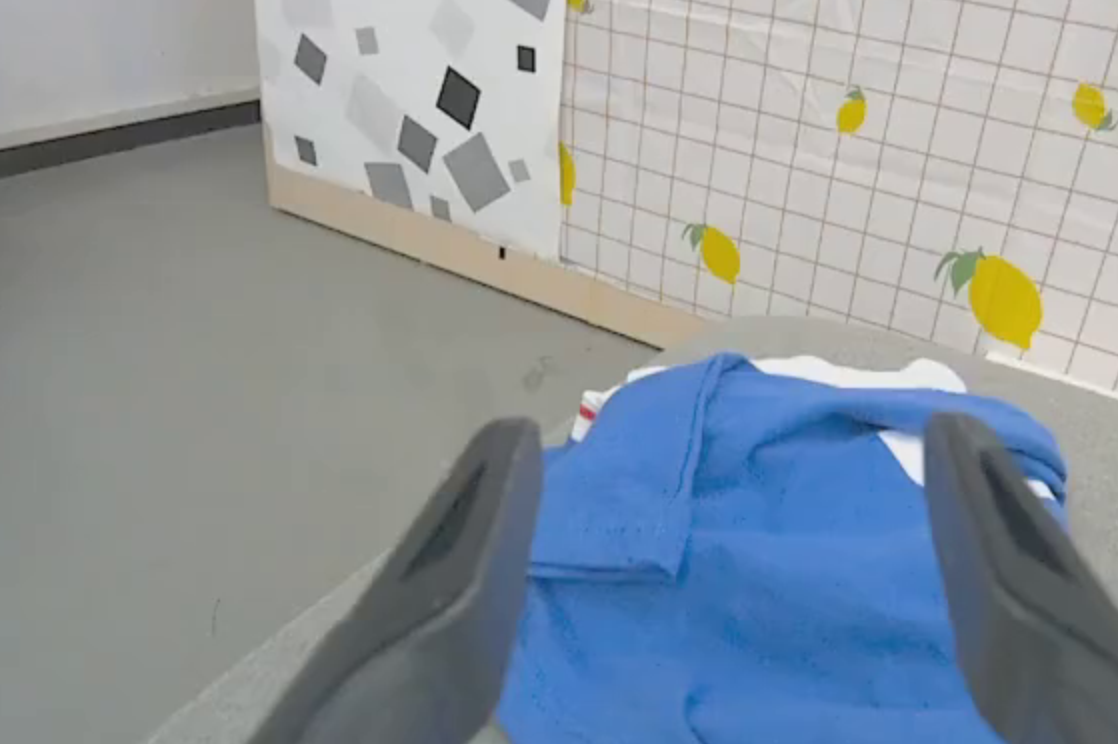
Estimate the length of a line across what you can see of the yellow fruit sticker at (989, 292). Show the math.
True span ≈ 10.8 cm
Edges: (941, 263), (1039, 322)
Apparent span = sqrt((1039 - 941)^2 + (322 - 263)^2) = 114 px
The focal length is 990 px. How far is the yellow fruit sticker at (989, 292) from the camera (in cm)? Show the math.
Depth = focal length * true span / apparent span = 990 * 10.8 / 114 = 93.8 cm
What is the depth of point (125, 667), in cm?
75.3
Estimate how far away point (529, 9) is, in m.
1.07
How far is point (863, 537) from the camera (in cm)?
30.4
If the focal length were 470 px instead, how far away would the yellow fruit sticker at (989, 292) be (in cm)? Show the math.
Depth = focal length * true span / apparent span = 470 * 10.8 / 114 = 44.5 cm
